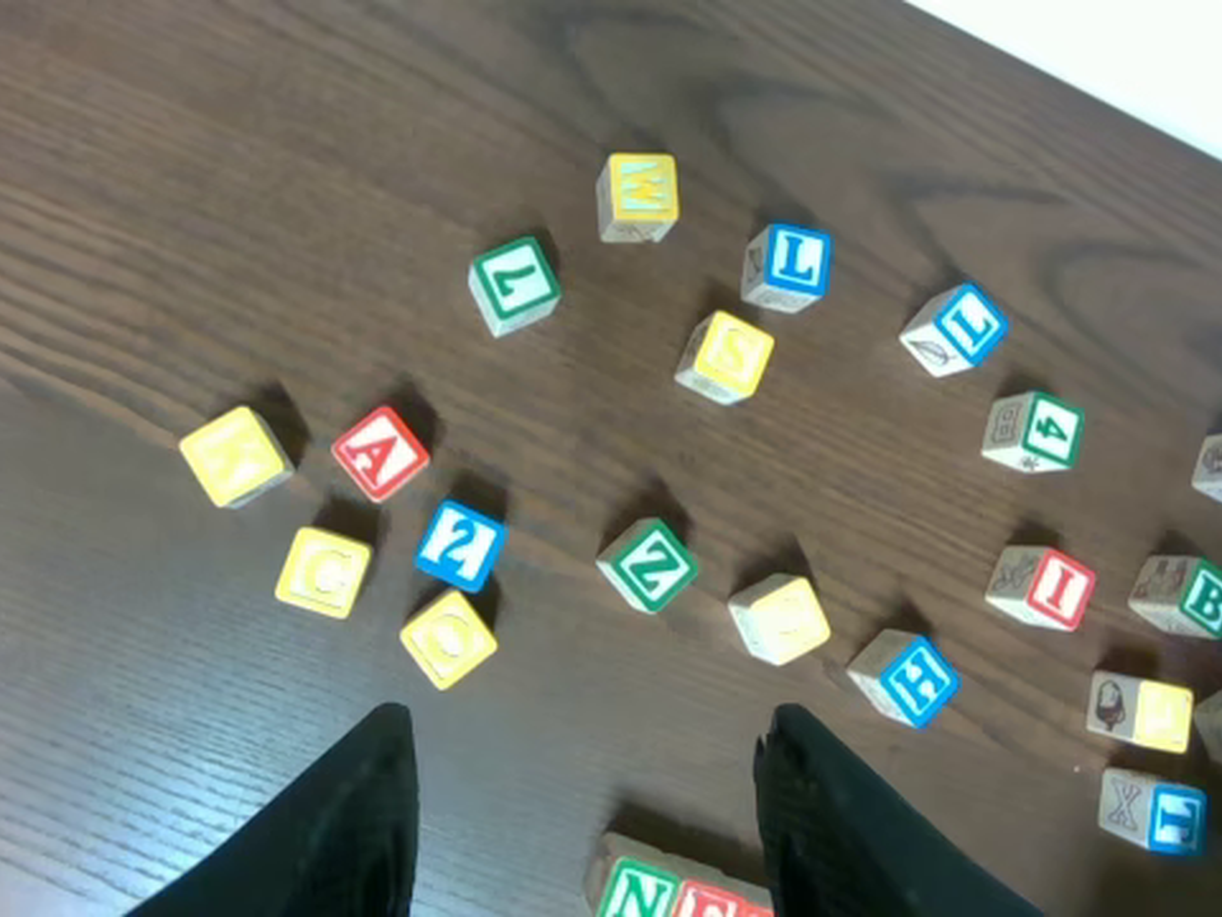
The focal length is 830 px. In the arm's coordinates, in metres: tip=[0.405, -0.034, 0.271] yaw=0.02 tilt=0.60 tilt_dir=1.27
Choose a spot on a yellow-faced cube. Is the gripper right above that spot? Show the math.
Yellow-faced cube: at (449, 638)
Where the gripper would land: (451, 607)
Gap right in the picture ≈ -0.001 m
Gap up in the picture ≈ -0.012 m
Picture right, in the arm's axes = (cos(yaw), sin(yaw)) = (cos(0.02), sin(0.02)) = (1.000, 0.020)
Picture up, in the arm's axes = (-sin(yaw), cos(yaw)) = (-0.020, 1.000)
Move = gap right * picture right + gap up * picture up = -0.001 * (1.000, 0.020) + (-0.012) * (-0.020, 1.000) = (-0.001, -0.012) m
New position = tip + move = (0.405, -0.034) + (-0.001, -0.012) = (0.404, -0.046) m
Length of the move = sqrt((-0.001)^2 + (-0.012)^2) = 0.012 m
Lined up (within 0.02 m)? 0.012 < 0.02, so yes
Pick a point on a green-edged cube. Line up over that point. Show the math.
Green-edged cube: at (515, 291)
Where the gripper would land: (451, 607)
Gap right in the picture ≈ 0.024 m
Gap up in the picture ≈ 0.133 m
Picture right, in the arm's axes = (cos(yaw), sin(yaw)) = (cos(0.02), sin(0.02)) = (1.000, 0.020)
Picture up, in the arm's axes = (-sin(yaw), cos(yaw)) = (-0.020, 1.000)
Move = gap right * picture right + gap up * picture up = 0.024 * (1.000, 0.020) + 0.133 * (-0.020, 1.000) = (0.021, 0.133) m
New position = tip + move = (0.405, -0.034) + (0.021, 0.133) = (0.426, 0.099) m
Length of the move = sqrt(0.021^2 + 0.133^2) = 0.135 m
Lined up before moving (within 0.02 m)? 0.135 >= 0.02, so no
